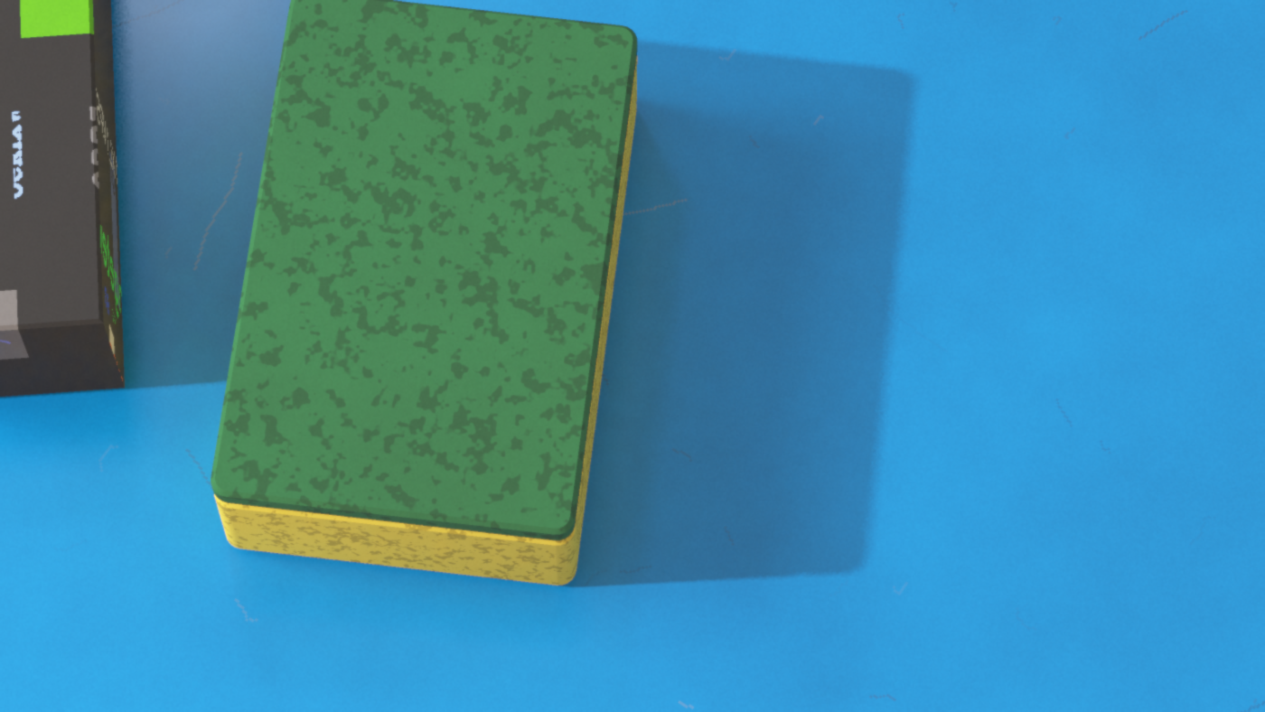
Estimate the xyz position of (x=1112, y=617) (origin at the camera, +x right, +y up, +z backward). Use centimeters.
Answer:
(10.1, -5.5, -83.0)

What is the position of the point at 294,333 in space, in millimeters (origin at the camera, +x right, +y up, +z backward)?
(-69, 5, -812)

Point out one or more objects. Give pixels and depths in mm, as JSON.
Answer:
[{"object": "sponge", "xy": [428, 289], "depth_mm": 816}]

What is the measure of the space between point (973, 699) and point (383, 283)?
150 mm

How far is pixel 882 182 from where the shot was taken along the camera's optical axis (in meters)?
0.865

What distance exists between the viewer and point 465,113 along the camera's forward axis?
32.68 inches

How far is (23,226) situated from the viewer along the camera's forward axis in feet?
2.683

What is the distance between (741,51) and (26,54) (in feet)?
0.517

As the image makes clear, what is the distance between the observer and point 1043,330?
2.798ft

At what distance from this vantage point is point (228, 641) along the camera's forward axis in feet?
2.713

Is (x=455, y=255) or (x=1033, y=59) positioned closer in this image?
(x=455, y=255)

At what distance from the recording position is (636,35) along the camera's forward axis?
877 mm

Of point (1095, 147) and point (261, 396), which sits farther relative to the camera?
point (1095, 147)

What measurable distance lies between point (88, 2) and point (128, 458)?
97mm

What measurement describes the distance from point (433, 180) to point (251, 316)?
4.8 centimetres

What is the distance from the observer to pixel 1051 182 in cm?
86.5

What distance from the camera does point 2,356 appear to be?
2.702 ft
